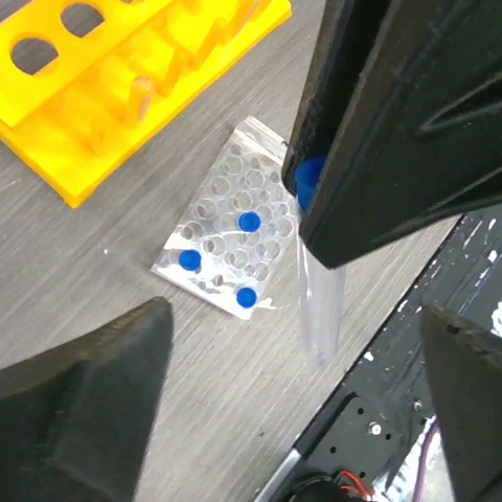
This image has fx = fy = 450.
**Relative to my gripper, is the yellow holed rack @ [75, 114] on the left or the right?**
I'd say left.

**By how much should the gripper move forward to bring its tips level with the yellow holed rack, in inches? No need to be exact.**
Estimated 7 in.

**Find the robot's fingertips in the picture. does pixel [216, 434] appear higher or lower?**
In the picture, pixel [216, 434] appears lower than the robot's fingertips.

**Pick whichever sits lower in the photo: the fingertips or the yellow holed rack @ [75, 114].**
In the photo, the fingertips appear lower than the yellow holed rack @ [75, 114].

